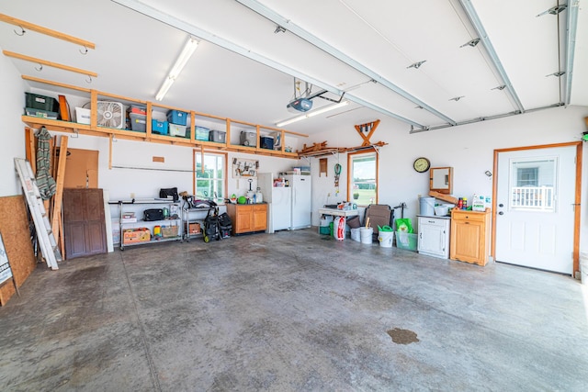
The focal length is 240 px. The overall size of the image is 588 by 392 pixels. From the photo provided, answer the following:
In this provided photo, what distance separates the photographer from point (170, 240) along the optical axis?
6.10 metres

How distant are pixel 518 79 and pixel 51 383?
553cm

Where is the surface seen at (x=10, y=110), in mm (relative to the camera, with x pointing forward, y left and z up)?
(3643, 4289, 1293)

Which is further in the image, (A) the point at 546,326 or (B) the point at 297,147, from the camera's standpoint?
(B) the point at 297,147

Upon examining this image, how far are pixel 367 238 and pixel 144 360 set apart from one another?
16.4ft

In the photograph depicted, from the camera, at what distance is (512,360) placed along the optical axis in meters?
1.97

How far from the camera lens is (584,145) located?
3805 mm

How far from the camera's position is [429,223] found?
497 centimetres

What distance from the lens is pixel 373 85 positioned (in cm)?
353

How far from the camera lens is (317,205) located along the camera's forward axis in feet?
26.8

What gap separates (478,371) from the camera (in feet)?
6.03

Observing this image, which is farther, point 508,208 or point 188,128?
point 188,128

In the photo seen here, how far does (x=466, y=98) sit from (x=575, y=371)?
3.50m

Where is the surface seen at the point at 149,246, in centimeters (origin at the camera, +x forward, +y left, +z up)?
(557, 335, -117)

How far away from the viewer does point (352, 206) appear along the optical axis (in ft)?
21.7

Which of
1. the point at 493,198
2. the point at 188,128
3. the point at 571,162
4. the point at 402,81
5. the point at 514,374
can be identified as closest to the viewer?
the point at 514,374

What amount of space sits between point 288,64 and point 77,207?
491 cm

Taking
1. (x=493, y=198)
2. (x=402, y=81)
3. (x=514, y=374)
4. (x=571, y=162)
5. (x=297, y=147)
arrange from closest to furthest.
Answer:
1. (x=514, y=374)
2. (x=402, y=81)
3. (x=571, y=162)
4. (x=493, y=198)
5. (x=297, y=147)

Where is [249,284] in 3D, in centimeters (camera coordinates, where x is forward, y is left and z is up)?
(347, 64, -127)

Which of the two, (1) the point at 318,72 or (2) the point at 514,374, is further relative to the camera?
(1) the point at 318,72

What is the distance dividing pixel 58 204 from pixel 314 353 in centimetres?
531

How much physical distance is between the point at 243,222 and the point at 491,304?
553 centimetres

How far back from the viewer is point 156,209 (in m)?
5.65
